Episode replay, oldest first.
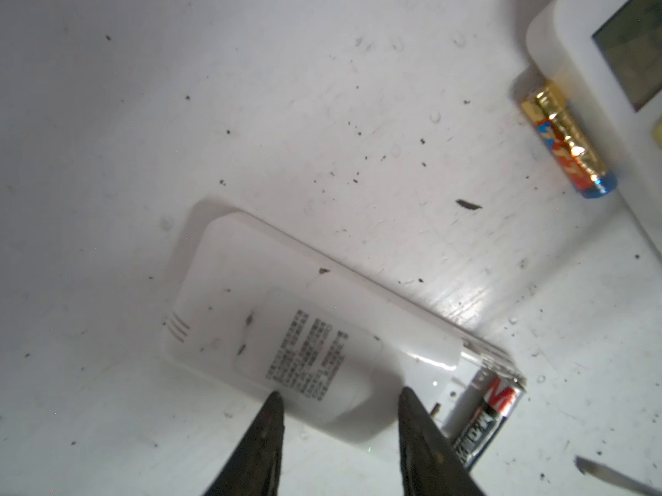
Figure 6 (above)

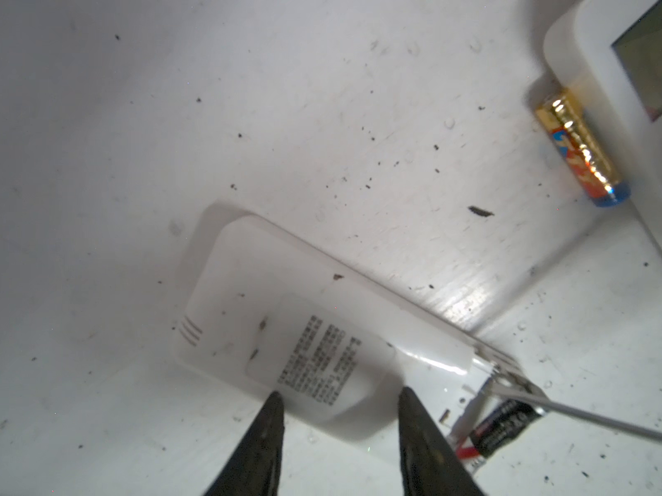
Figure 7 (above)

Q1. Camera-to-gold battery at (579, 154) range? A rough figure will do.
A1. 90 mm.

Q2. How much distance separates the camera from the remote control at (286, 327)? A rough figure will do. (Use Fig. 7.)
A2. 91 mm.

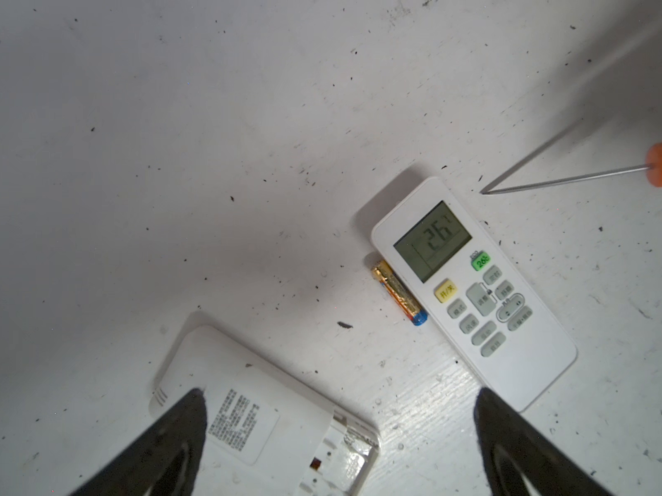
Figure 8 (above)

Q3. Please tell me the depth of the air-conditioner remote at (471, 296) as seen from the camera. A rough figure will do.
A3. 155 mm.

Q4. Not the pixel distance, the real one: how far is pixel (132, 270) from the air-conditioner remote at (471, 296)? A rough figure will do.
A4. 202 mm.

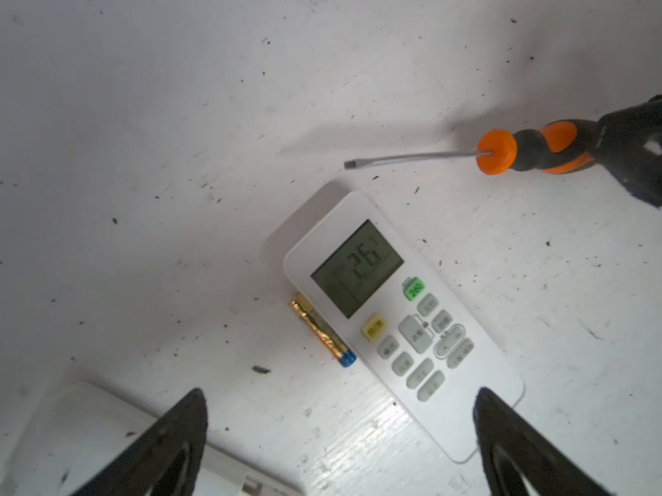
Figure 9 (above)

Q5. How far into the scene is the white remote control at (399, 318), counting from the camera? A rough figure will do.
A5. 135 mm.

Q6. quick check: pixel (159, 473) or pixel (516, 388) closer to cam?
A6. Pixel (159, 473).

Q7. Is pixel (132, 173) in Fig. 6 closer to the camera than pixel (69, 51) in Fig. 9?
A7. Yep.

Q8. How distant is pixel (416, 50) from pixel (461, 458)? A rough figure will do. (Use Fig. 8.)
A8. 240 mm.

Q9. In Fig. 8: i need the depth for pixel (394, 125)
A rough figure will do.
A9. 174 mm.

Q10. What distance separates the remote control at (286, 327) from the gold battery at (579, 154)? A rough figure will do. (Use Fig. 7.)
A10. 111 mm.

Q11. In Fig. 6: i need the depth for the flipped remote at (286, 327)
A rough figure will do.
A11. 91 mm.

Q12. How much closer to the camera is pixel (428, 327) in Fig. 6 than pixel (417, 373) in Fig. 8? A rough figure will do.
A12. 77 mm.

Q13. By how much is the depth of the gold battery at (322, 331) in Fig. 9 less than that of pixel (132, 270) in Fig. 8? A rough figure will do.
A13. 36 mm.

